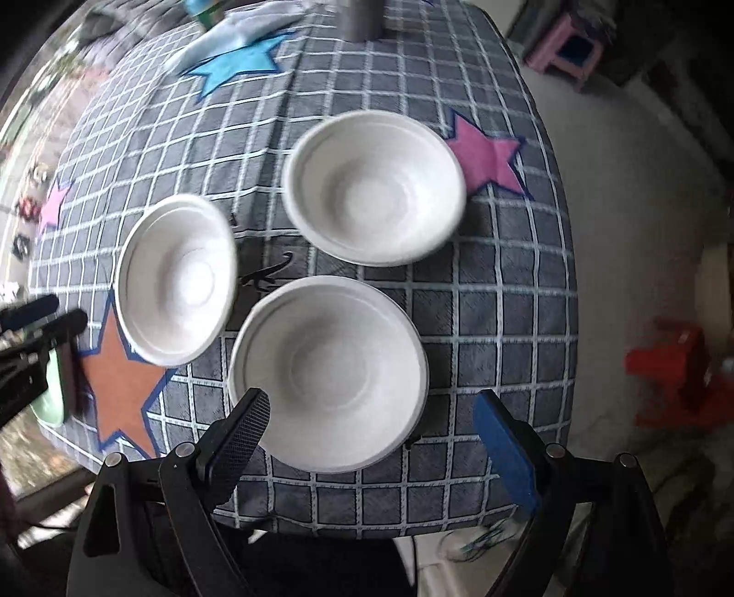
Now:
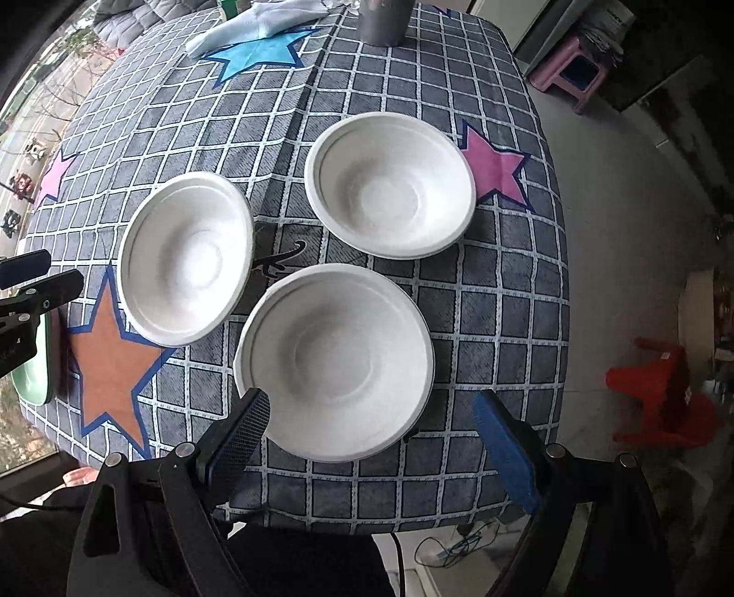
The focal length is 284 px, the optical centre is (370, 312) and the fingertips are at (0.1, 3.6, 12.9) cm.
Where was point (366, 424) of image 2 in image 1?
[364, 433]
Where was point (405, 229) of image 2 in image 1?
[396, 230]
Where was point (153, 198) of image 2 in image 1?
[143, 222]
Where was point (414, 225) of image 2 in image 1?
[406, 225]
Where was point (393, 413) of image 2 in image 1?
[390, 421]
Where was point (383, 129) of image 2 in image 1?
[364, 128]
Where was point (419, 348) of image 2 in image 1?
[411, 356]
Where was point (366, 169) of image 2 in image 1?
[351, 170]
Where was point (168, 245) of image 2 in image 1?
[163, 266]
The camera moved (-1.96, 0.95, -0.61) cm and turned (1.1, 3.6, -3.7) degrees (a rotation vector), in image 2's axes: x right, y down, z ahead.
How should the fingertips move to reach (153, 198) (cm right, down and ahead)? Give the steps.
Match in image 1: (143, 222)
Lens distortion: too large to triangulate
Depth by eye ≈ 16.7 cm
Right of the camera ≈ -17.6 cm
Down from the camera ≈ -9.3 cm
Offset = (right, down, depth) - fingertips = (-17.6, -9.3, 16.7) - (0.1, 3.6, 12.9) = (-17.7, -12.9, 3.8) cm
Is that point where the fingertips would close? no
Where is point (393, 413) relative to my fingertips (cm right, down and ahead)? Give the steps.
Match in image 1: (390, 421)
Lens distortion: small
With the camera's turn undone = (390, 421) rotated by (-1.1, -3.6, 3.7) degrees = (365, 428)
Parallax in x = 365 - 393 = -28 px
Pixels from centre = 365 - 370 = -5 px
Depth = (focal length * move right - pixels from centre * move ahead) / parallax = (284 * (-1.96) - (-5) * (-0.61)) / (-28) = (-556.64 - 3.05) / (-28) = -559.69 / (-28) = 20.0 cm
Right of the camera ≈ 1.7 cm
Down from the camera ≈ 7.5 cm
Offset = (right, down, depth) - fingertips = (1.7, 7.5, 20.0) - (0.1, 3.6, 12.9) = (1.6, 3.9, 7.1) cm
Is that point where the fingertips would close? no
